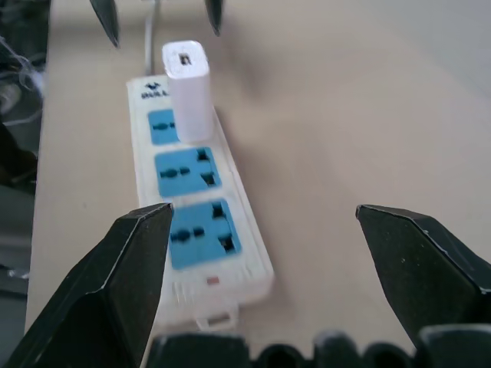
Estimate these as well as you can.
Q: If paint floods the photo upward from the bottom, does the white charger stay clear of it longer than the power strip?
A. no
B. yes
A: B.
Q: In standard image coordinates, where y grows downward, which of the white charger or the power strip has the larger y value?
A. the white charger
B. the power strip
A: B.
